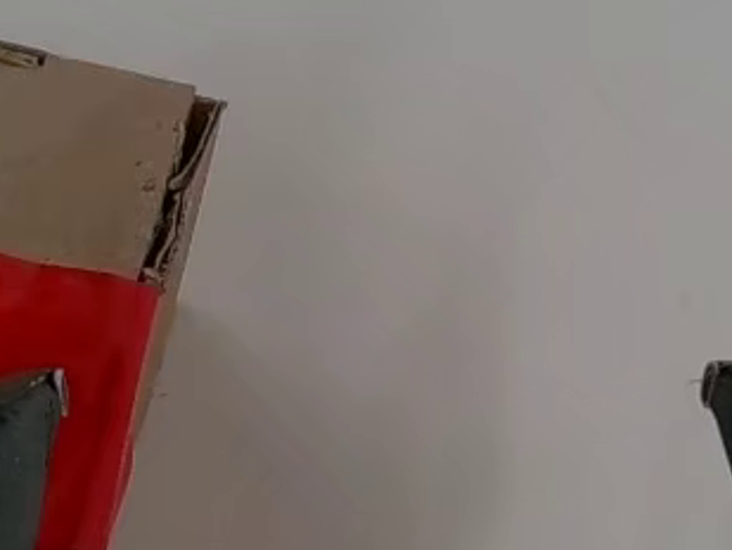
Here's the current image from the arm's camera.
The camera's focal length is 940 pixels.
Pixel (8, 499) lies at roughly 8.4 cm from the camera.
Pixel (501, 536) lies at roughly 19.5 cm from the camera.
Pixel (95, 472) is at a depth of 11.8 cm.
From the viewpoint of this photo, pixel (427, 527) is 19.4 cm away.
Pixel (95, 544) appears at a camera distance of 11.2 cm.
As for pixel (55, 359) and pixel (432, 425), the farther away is pixel (432, 425).
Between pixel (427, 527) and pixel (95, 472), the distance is 9.4 cm.
